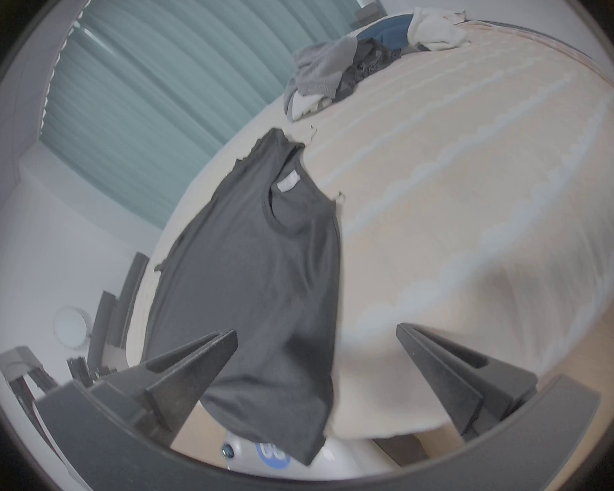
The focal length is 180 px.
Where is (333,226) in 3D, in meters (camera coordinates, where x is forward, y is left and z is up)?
(0.151, -0.023, 0.017)

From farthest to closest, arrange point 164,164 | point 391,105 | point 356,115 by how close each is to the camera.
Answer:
point 164,164, point 356,115, point 391,105

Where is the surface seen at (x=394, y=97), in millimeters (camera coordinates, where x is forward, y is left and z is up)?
(194, -128, 220)

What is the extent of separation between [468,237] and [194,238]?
1.570 feet

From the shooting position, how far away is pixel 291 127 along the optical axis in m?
0.366

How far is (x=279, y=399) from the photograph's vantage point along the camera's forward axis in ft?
0.323

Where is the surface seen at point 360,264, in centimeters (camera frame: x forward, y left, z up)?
(12.3, -3.9, -1.4)

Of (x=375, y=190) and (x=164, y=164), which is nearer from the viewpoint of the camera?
(x=375, y=190)

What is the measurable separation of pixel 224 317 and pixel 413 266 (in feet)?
0.643

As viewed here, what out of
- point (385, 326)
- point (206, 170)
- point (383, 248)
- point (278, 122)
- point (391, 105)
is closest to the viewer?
point (385, 326)

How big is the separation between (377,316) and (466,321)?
51 mm

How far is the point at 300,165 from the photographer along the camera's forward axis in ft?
0.765

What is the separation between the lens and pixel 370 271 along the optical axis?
0.115 meters

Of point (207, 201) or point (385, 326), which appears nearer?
point (385, 326)

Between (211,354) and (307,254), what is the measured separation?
0.103 meters

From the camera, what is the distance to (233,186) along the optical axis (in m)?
0.367

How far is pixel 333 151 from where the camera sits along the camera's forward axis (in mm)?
212

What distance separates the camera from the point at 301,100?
0.315 m

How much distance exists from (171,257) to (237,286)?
0.434 metres

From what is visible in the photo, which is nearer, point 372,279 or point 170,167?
point 372,279

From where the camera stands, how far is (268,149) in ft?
1.079

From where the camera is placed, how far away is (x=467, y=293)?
2.87 inches

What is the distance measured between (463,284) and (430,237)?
3.6 centimetres
